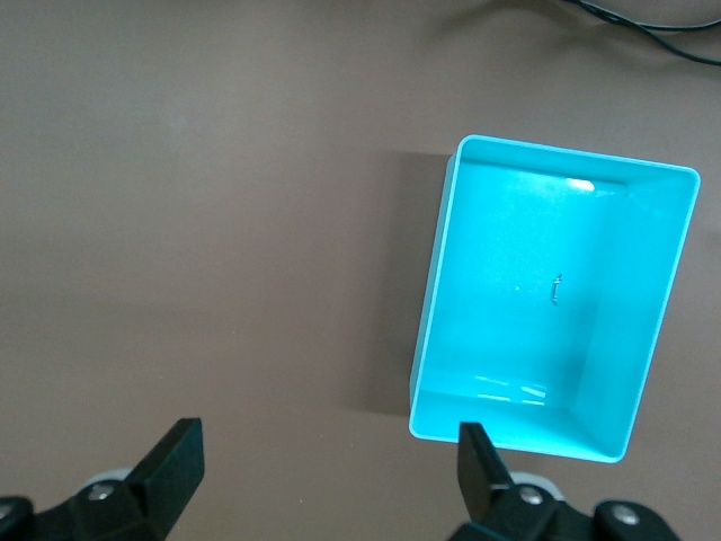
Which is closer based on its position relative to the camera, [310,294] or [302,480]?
[310,294]

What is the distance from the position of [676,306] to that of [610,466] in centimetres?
23.1

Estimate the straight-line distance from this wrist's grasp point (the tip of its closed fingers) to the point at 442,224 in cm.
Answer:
33.3

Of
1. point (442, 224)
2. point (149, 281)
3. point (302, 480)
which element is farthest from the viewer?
point (302, 480)

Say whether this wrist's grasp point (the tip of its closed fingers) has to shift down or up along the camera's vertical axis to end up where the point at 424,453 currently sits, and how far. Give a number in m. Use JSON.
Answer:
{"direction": "down", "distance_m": 0.183}

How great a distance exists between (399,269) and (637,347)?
0.273m

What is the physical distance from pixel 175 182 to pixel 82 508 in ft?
1.588

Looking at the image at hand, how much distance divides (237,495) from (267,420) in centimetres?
12.1

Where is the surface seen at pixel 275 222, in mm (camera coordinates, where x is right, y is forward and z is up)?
(-107, 532, 61)

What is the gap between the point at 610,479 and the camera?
587mm

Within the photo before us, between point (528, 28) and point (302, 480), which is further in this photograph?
point (302, 480)

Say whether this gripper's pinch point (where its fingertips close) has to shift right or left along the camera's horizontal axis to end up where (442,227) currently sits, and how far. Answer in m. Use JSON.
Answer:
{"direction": "right", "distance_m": 0.094}

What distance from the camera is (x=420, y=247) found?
53.6 centimetres

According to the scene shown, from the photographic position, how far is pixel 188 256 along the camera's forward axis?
1.771 feet

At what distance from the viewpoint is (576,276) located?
0.539m

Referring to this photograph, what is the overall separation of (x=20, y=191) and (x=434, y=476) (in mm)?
640

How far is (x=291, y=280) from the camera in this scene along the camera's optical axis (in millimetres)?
544

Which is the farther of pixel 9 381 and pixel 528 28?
pixel 9 381

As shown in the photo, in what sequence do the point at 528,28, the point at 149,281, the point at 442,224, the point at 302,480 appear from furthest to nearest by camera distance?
the point at 302,480 → the point at 149,281 → the point at 528,28 → the point at 442,224

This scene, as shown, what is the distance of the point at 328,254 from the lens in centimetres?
53.8

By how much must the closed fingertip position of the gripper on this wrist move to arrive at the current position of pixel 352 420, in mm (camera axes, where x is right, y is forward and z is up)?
(-4, 411, -137)

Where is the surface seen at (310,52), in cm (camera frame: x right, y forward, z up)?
(-6.1, 49.9, 25.3)

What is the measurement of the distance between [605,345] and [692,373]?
15.0 centimetres

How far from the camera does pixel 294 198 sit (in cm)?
52.7

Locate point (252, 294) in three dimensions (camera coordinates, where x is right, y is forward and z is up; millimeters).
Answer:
(-138, 548, -28)

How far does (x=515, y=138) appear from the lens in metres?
0.514

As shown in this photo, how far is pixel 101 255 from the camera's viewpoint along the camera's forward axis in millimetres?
540
